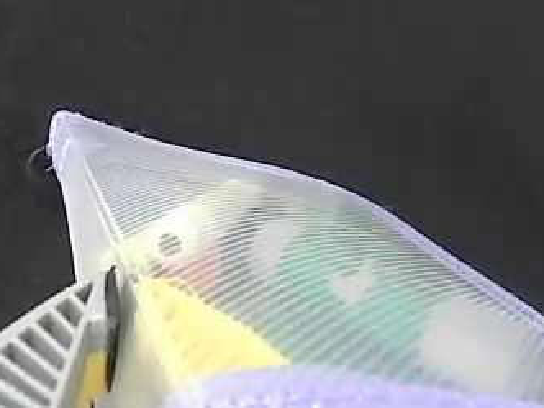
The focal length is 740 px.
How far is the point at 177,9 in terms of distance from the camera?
12.16 inches

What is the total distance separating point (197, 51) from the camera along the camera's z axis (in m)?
0.308

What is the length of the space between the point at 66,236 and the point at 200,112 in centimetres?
7.5

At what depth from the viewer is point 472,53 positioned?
0.348 meters

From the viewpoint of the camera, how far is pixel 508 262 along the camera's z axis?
33.0cm

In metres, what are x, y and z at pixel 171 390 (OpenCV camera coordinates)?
(-0.013, 0.024, 0.098)

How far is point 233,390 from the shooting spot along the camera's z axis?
0.096 metres

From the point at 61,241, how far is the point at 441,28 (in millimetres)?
195

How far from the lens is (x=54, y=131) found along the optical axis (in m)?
0.273

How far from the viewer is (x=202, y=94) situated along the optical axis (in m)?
0.305

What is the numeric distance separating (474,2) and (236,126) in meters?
0.133

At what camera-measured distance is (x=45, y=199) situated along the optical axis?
27.6 centimetres

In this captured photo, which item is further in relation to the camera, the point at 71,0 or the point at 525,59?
the point at 525,59

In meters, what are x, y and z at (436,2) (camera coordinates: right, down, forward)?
(0.075, -0.092, 0.348)

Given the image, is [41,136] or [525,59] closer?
[41,136]

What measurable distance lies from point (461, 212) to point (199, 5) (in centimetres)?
14.2

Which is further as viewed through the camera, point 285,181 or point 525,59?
point 525,59

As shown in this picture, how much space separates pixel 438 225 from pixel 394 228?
2.5cm

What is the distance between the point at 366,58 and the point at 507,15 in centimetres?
7.6

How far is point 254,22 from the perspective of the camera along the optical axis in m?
0.318

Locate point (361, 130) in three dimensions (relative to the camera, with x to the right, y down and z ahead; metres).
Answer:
(0.038, -0.032, 0.323)
